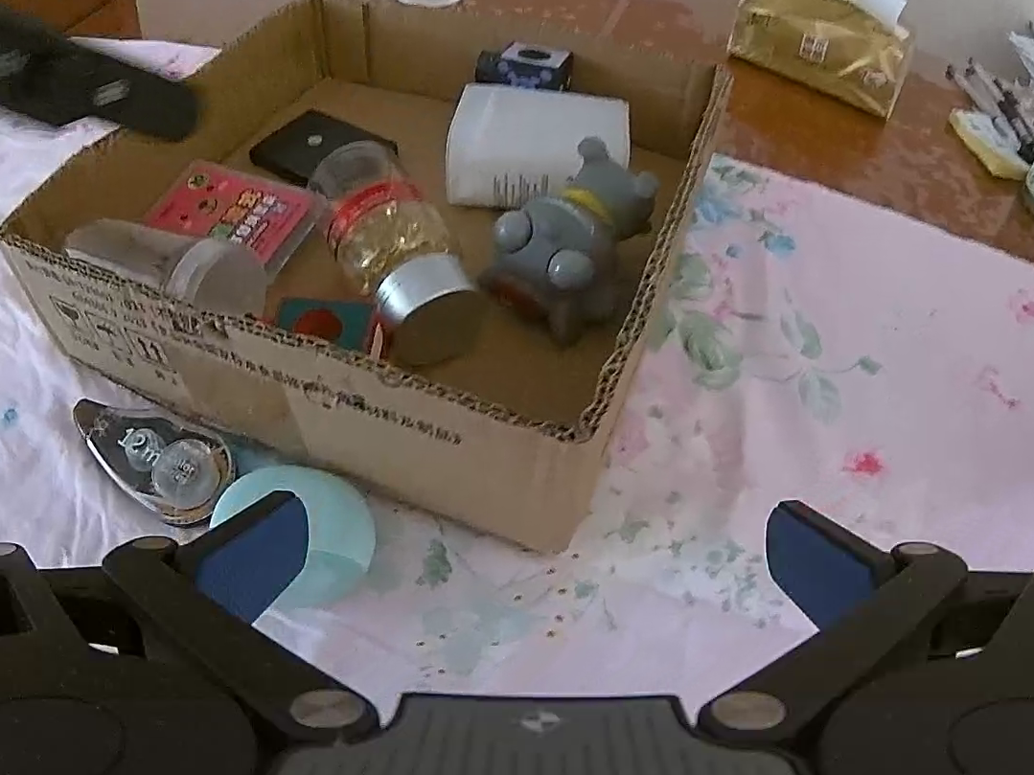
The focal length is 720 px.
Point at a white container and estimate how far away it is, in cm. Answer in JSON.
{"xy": [513, 140], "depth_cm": 31.0}
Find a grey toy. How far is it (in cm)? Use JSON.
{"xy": [555, 248], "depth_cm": 26.2}
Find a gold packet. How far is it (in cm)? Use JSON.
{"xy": [800, 32], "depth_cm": 44.8}
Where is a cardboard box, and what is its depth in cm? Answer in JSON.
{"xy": [496, 439], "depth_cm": 18.9}
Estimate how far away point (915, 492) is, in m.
0.259
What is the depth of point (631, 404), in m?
0.283
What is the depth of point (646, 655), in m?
0.217
